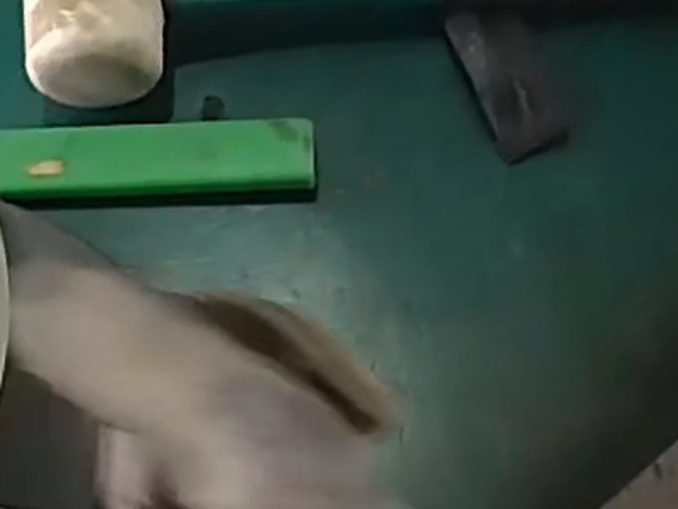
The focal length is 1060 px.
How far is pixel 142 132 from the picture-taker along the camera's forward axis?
15.07 inches

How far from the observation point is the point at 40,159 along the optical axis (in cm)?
37.2

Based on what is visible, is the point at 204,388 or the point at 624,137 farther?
the point at 624,137

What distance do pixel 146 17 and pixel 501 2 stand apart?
128mm

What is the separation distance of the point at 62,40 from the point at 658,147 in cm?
21.3

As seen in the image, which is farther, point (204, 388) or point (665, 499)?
point (665, 499)

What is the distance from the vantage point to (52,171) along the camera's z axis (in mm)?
370

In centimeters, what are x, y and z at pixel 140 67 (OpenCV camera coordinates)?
(-6.8, -6.4, 36.5)

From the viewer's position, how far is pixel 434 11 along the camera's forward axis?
0.402m

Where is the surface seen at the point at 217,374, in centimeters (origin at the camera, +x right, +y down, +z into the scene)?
(-1.6, 1.6, 14.3)

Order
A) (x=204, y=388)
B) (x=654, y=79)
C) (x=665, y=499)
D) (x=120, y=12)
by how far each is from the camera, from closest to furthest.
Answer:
(x=204, y=388) → (x=120, y=12) → (x=654, y=79) → (x=665, y=499)

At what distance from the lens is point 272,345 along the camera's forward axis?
0.163m

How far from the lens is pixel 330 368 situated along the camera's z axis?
163 millimetres

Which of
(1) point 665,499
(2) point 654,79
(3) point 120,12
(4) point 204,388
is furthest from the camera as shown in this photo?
(1) point 665,499

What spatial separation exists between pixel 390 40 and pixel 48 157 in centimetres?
13.4

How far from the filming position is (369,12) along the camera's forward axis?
0.403m

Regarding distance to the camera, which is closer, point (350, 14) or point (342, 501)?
point (342, 501)

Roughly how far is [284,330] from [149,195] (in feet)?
0.717

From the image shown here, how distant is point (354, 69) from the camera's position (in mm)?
405

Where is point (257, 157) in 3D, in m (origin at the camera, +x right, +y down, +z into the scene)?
(-0.029, -0.034, 0.372)

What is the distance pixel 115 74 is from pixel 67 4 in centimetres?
2.7

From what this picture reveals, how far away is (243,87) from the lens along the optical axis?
404 mm

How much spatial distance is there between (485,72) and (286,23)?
7.8cm
